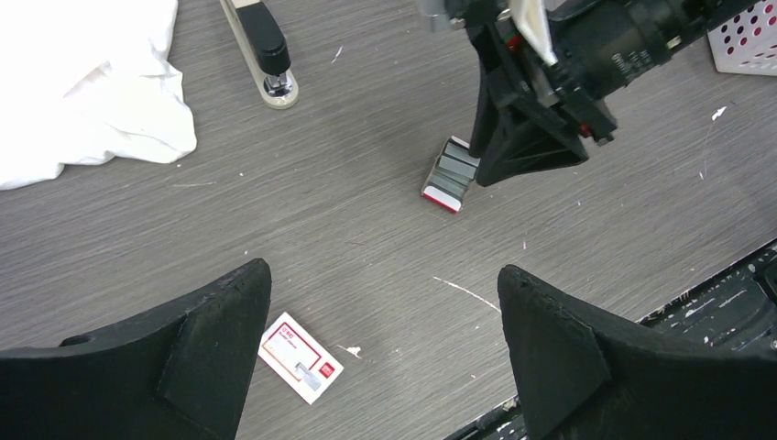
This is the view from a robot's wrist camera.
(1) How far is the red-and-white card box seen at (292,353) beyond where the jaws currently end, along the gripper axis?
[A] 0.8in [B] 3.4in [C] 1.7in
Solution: C
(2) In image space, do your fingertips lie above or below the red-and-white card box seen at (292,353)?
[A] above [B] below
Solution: A
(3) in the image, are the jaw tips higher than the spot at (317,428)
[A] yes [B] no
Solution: A
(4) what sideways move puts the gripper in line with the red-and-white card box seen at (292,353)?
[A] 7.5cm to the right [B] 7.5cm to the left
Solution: B
